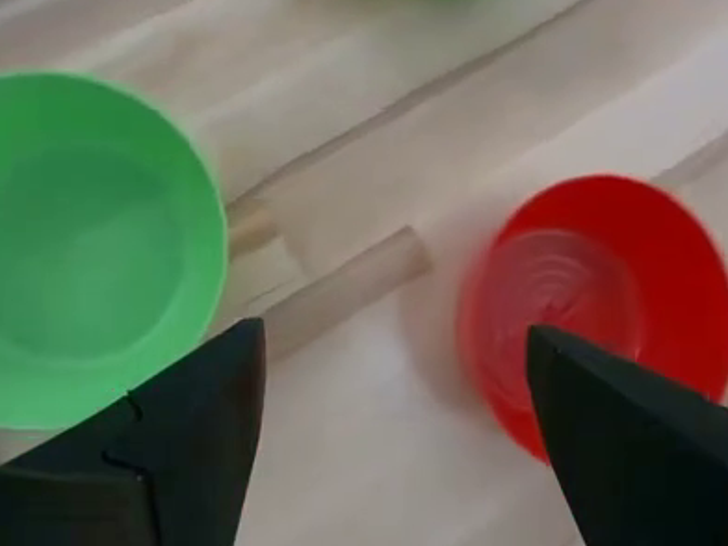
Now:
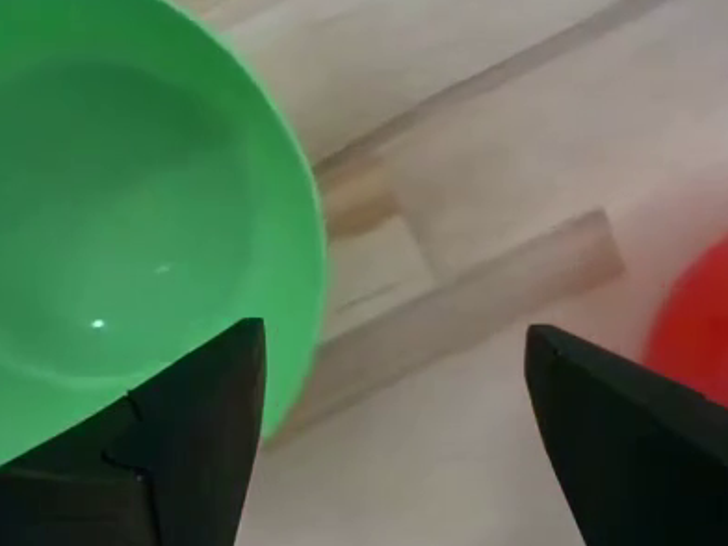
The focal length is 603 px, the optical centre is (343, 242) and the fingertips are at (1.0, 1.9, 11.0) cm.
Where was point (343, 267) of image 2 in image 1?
[244, 274]
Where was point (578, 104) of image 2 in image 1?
[386, 161]
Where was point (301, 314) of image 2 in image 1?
[208, 311]
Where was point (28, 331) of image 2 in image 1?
[32, 331]
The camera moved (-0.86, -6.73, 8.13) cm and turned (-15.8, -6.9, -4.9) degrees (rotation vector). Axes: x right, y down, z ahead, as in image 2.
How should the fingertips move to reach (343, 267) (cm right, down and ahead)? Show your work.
Same point in image 1: (244, 274)
Lens distortion: small
With the camera's turn undone = (244, 274) rotated by (15.8, 6.9, 4.9) degrees = (321, 100)
Shift in y = 100 - 267 = -167 px
Pixels from centre = 100 - 242 = -142 px
Depth = (focal length * move down - pixels from centre * move ahead) / shift = (603 * (-6.73) - (-142) * 8.13) / (-167) = (-4058.19 - (-1154.46)) / (-167) = -2903.73 / (-167) = 17.4 cm
Right of the camera = (x - centre x) * depth / focal length = (343 - 343) * 17.4 / 603 = 0.0 cm
Down from the camera = (y - centre y) * depth / focal length = (267 - 242) * 17.4 / 603 = 0.7 cm
Offset = (right, down, depth) - fingertips = (0.0, 0.7, 17.4) - (1.0, 1.9, 11.0) = (-1.0, -1.2, 6.4) cm
Would closing now pinch that exact spot? no
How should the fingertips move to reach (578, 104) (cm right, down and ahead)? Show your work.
Same point in image 1: (386, 161)
Lens distortion: small
With the camera's turn undone = (386, 161) rotated by (15.8, 6.9, 4.9) degrees = (482, -15)
Shift in y = -15 - 104 = -119 px
Pixels from centre = -15 - 242 = -257 px
Depth = (focal length * move down - pixels from centre * move ahead) / shift = (603 * (-6.73) - (-257) * 8.13) / (-119) = (-4058.19 - (-2089.41)) / (-119) = -1968.78 / (-119) = 16.5 cm
Right of the camera = (x - centre x) * depth / focal length = (578 - 343) * 16.5 / 603 = 6.4 cm
Down from the camera = (y - centre y) * depth / focal length = (104 - 242) * 16.5 / 603 = -3.8 cm
Offset = (right, down, depth) - fingertips = (6.4, -3.8, 16.5) - (1.0, 1.9, 11.0) = (5.4, -5.7, 5.5) cm
Would closing now pinch that exact spot? no
